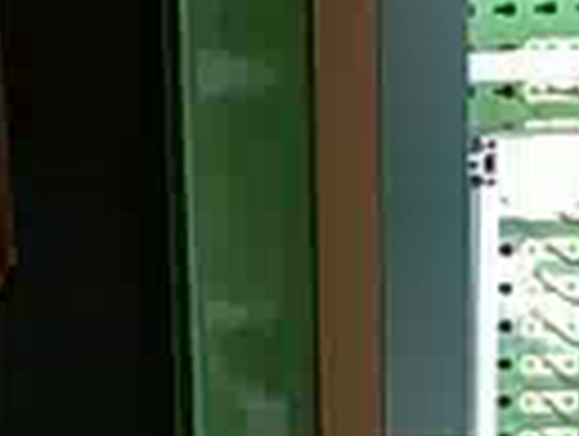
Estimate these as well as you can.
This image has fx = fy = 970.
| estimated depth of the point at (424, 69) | 0.329 m |
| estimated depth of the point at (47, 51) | 1.193 m |
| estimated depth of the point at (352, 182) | 0.393 m |
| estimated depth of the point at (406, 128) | 0.333 m |
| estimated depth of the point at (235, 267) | 0.470 m |
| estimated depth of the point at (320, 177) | 0.445 m |
